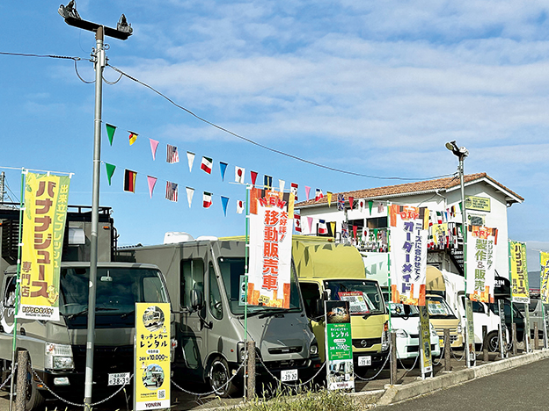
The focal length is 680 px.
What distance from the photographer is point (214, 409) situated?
352 inches

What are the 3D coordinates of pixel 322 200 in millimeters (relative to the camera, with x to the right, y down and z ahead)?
(2562, -254, 36347)

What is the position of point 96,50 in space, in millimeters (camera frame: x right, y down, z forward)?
(-2493, -2171, 9459)

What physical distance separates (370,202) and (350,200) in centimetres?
93

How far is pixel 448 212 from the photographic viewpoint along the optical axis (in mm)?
27876

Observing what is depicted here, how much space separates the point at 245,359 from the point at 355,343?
3670 millimetres

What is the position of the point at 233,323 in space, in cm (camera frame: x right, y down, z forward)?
(-68, 196, 1116)

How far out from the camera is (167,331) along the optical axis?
9.16 meters

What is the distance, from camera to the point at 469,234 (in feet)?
51.8

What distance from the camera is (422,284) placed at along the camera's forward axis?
13.0 meters

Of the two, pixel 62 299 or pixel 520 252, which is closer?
pixel 62 299

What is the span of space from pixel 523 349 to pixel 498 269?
14.6m

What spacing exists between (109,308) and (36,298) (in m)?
1.85

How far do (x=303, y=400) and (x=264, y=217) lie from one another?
282cm

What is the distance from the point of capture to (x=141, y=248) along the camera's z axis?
45.8 feet

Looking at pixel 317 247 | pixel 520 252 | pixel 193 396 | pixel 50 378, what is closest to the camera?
pixel 50 378

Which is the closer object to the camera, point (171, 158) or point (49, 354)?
point (49, 354)

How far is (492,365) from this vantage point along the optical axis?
1508cm

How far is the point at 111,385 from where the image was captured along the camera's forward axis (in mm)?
9467

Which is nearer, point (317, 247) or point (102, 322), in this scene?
point (102, 322)

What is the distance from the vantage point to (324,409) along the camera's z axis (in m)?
9.22

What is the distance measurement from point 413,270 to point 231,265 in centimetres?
354

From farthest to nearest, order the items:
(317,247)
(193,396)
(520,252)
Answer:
(520,252), (317,247), (193,396)
